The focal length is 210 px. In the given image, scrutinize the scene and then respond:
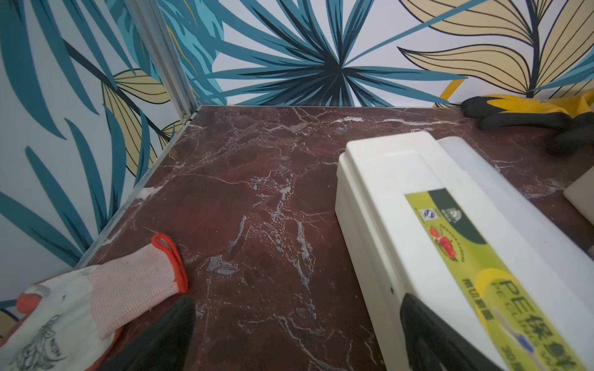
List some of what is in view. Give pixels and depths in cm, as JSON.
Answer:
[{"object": "white-orange glove", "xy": [96, 296], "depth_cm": 18.2}, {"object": "yellow-black glove", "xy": [530, 109], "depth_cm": 31.9}]

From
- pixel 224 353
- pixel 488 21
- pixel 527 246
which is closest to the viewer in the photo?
pixel 527 246

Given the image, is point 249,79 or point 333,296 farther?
point 249,79

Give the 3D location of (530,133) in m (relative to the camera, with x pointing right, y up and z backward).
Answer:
(0.361, 0.075, -0.319)

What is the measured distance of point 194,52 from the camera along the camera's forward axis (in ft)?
1.267

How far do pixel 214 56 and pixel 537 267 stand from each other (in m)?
0.475

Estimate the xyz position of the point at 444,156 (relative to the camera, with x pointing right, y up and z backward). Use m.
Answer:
(0.116, 0.021, -0.161)

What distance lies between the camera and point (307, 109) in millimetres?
390

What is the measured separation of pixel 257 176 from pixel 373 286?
0.193 metres

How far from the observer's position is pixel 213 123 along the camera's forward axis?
1.235 ft

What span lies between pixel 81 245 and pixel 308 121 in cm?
36.5

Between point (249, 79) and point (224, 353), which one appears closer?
point (224, 353)

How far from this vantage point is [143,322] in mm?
180

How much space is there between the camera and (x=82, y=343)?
0.534 feet

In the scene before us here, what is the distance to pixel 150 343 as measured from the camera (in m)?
0.067

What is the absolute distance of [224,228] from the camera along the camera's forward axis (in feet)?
0.780

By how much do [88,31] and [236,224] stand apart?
1.025 ft

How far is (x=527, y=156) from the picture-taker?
0.287 m
